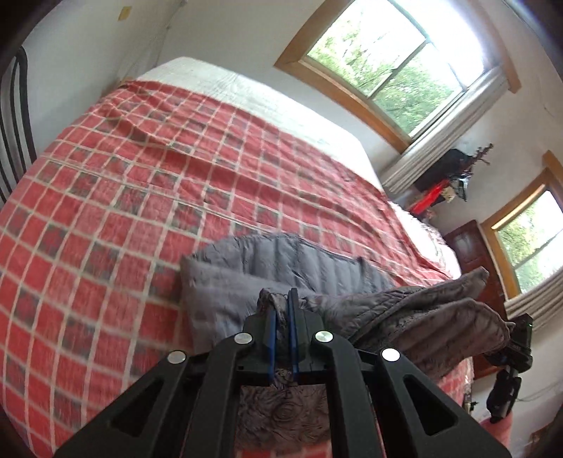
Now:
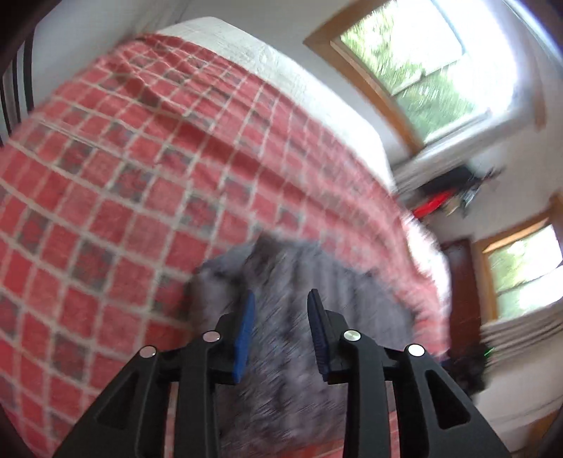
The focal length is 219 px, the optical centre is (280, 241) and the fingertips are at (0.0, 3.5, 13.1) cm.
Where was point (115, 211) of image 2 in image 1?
[118, 221]
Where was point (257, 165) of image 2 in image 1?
[233, 176]
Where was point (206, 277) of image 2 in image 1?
[194, 265]
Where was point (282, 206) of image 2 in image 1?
[260, 206]
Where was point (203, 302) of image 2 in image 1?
[193, 286]
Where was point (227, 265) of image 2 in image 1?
[211, 255]
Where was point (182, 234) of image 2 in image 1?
[173, 234]
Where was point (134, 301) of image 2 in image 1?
[135, 287]
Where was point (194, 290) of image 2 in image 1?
[184, 276]
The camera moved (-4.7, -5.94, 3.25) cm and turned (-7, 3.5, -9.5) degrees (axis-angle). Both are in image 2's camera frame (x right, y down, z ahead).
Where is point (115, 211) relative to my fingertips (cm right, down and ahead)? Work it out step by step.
Same point in image 1: (118, 221)
Lens distortion: too large to triangulate
Estimated depth: about 18.3 cm
Right of the camera: about -17.7 cm
Down from the camera: about -3.1 cm
Offset = (right, down, depth) - fingertips = (-17.7, -3.1, 18.3) - (0.0, 3.5, 13.1) = (-17.7, -6.6, 5.2) cm
Between the fingers? no
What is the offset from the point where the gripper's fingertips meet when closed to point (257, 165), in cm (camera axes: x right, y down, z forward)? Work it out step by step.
Same point in image 1: (233, 176)
Lens distortion: small
With the camera's turn undone = (233, 176) rotated by (7, -3.5, 9.5) degrees = (231, 136)
Parallax in y = 136 - 165 = -29 px
Pixels from centre = 136 - 241 = -105 px
Depth = (focal length * move down - pixels from centre * move ahead) / parallax = (219 * (-5.94) - (-105) * 3.25) / (-29) = (-1300.86 - (-341.25)) / (-29) = -959.61 / (-29) = 33.1 cm
Right of the camera: about -3.7 cm
Down from the camera: about -12.0 cm
Offset = (right, down, depth) - fingertips = (-3.7, -12.0, 33.1) - (0.0, 3.5, 13.1) = (-3.7, -15.5, 20.0) cm
Between the fingers? no
